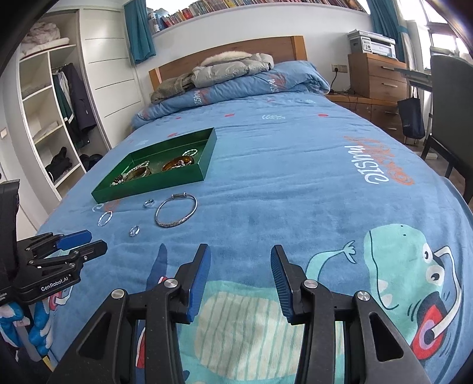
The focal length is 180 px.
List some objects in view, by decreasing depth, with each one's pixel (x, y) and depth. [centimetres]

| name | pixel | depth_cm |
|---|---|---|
| green tray | [158, 154] | 49.1 |
| brown bracelet | [180, 161] | 36.0 |

